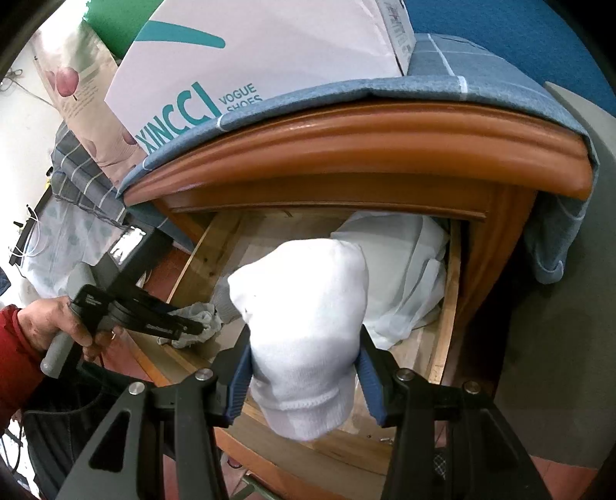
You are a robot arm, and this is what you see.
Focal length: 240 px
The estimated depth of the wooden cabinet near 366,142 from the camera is 0.088 metres.
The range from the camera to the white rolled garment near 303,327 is 0.090 metres.
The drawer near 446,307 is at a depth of 0.169 metres.
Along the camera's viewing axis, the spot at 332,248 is 0.101 metres out.
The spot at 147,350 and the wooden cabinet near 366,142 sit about 0.291 metres from each other.
